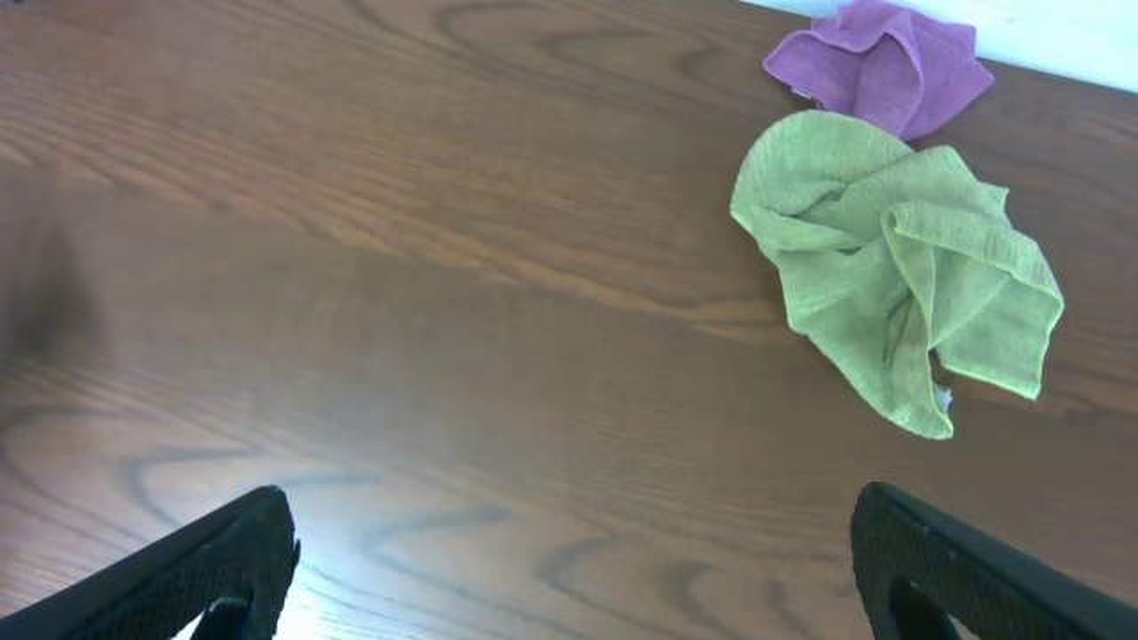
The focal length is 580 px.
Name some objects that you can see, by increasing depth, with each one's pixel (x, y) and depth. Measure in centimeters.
1. green cloth: [888, 255]; 44.8 cm
2. purple cloth: [904, 72]; 51.1 cm

